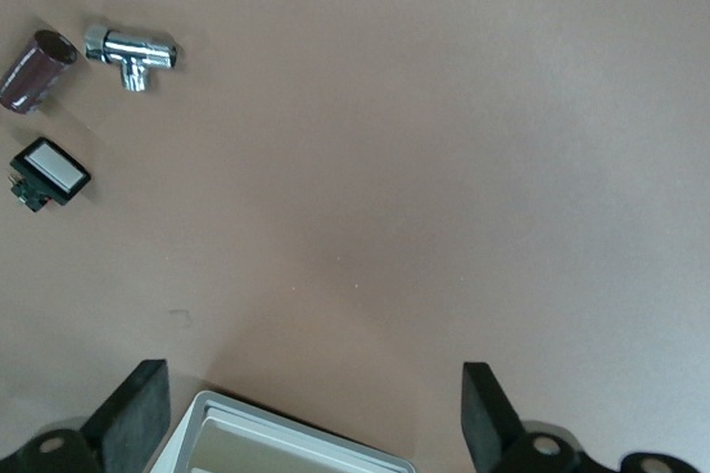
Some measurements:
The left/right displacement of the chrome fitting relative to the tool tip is 0.138 m left.
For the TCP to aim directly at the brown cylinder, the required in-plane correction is 0.208 m left and 0.136 m up.
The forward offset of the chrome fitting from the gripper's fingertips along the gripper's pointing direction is 0.188 m.
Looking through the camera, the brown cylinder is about 0.345 m away.
